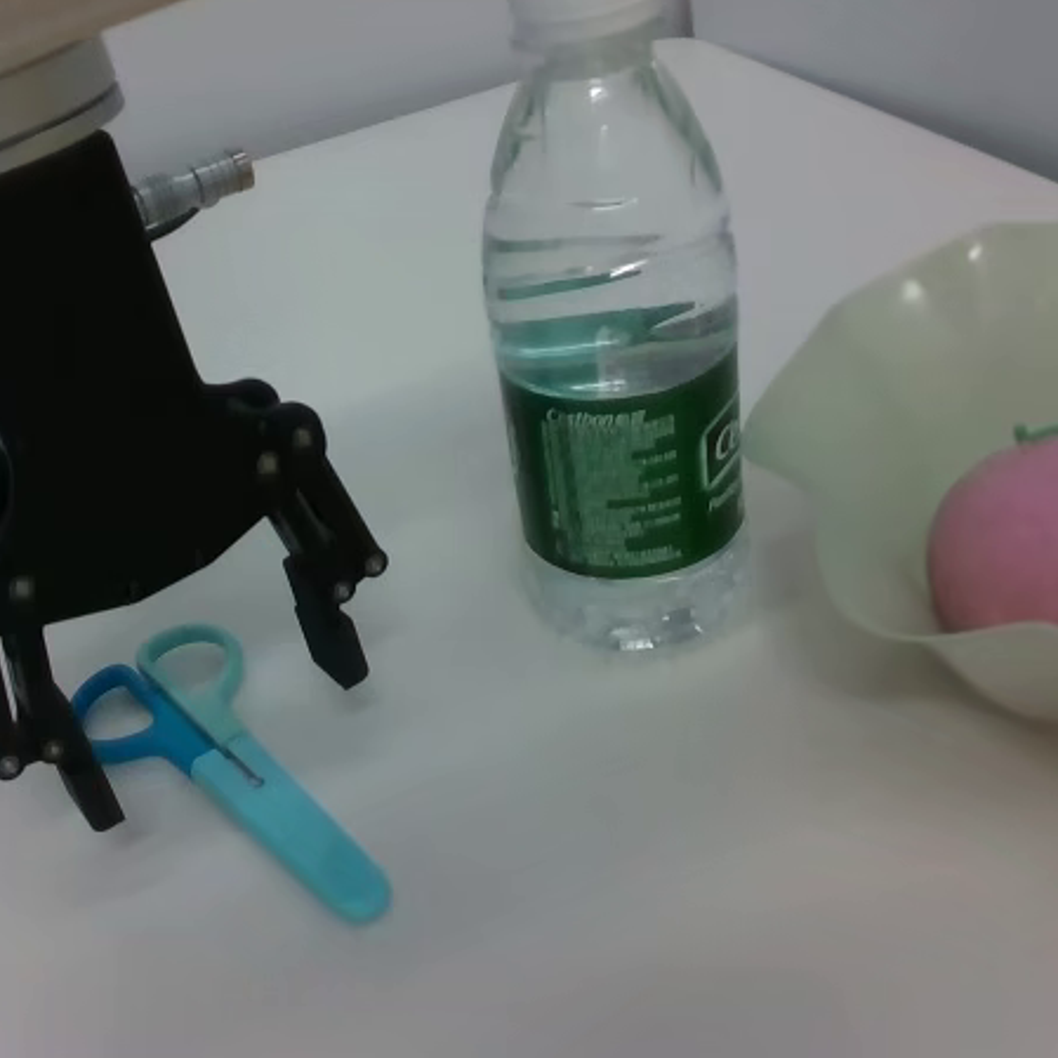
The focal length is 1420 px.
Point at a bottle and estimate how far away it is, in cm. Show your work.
Pixel: (609, 267)
Endpoints: (487, 294), (734, 282)
Size in the image = √((734 − 487)² + (294 − 282)²) = 247 px
True size ≈ 5.7 cm
Distance = focal length × true size / size in the image = 1420 × 5.7 / 247 = 32.8 cm
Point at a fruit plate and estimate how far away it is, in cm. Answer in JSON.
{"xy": [981, 340], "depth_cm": 40.7}
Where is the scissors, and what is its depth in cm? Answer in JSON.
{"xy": [196, 729], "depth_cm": 37.6}
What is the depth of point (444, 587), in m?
0.419
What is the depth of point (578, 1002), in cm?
29.4
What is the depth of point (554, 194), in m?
0.320
